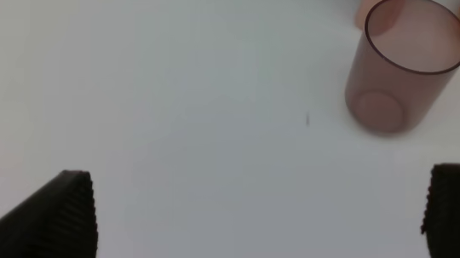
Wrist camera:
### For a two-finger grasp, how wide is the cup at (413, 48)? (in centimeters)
6.4cm

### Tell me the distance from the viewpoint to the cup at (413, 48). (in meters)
0.380m

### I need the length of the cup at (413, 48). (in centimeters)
10.6cm

